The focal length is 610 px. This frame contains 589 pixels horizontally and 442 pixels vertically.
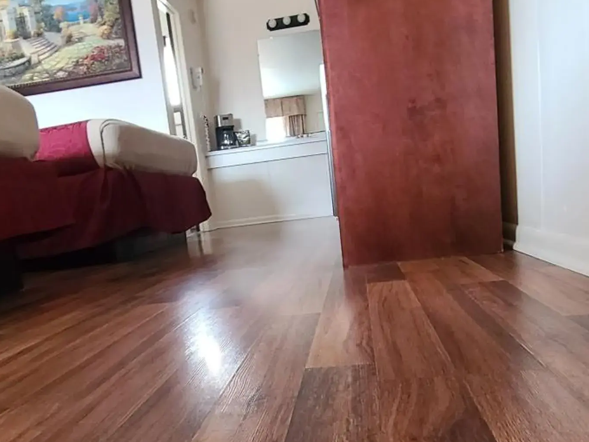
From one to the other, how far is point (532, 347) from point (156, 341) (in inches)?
25.3

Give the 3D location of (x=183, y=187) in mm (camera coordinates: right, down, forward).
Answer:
(-675, -184, 3698)

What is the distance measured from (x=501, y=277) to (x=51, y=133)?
2.25m

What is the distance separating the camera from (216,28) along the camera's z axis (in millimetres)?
6009

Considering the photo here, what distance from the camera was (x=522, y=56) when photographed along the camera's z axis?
5.89ft

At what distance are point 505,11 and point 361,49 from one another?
47cm

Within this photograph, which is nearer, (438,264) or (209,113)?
(438,264)

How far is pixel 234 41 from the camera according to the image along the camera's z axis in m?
5.99

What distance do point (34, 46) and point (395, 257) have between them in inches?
153

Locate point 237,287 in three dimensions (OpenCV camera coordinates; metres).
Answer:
(-0.17, 0.20, 1.73)

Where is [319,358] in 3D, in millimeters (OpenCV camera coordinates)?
(35, 198, 846)

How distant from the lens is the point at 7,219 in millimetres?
1746

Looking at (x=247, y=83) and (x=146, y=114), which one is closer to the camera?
(x=146, y=114)

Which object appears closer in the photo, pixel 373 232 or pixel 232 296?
pixel 232 296

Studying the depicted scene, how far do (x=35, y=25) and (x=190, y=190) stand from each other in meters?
2.02

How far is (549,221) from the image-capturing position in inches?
63.0

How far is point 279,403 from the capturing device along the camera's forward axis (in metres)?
0.67

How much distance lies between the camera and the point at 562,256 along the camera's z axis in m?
1.47

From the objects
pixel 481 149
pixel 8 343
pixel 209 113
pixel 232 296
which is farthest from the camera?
pixel 209 113

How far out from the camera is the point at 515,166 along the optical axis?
1.94 meters

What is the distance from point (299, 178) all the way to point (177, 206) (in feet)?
7.01

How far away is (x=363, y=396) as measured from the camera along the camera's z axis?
663 mm

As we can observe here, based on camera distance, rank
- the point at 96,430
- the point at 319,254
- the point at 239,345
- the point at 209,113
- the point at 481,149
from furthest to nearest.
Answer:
the point at 209,113 → the point at 319,254 → the point at 481,149 → the point at 239,345 → the point at 96,430
